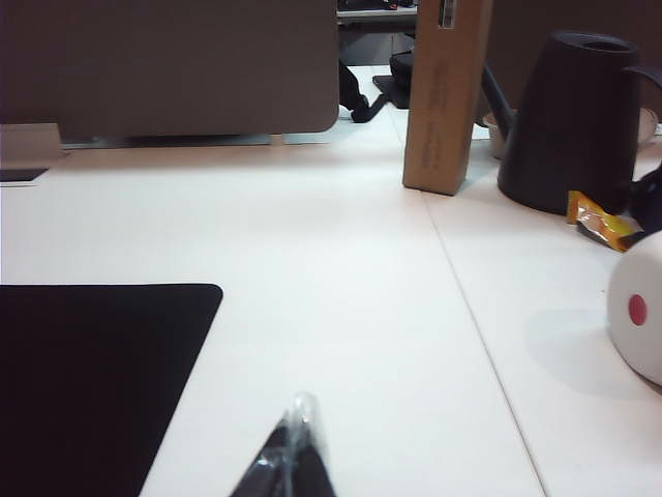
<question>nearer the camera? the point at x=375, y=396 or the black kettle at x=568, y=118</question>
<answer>The point at x=375, y=396.</answer>
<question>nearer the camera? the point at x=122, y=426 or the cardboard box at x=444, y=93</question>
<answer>The point at x=122, y=426.</answer>
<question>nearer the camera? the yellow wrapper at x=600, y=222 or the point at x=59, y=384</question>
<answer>The point at x=59, y=384.</answer>
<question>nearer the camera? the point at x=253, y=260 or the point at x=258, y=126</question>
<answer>The point at x=253, y=260.</answer>
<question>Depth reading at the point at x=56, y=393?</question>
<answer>298 millimetres.</answer>
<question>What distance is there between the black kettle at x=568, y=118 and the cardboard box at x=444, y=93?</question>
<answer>129 millimetres.</answer>
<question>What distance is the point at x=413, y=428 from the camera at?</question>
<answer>274 millimetres.</answer>
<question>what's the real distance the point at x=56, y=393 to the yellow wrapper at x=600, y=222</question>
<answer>481 millimetres.</answer>
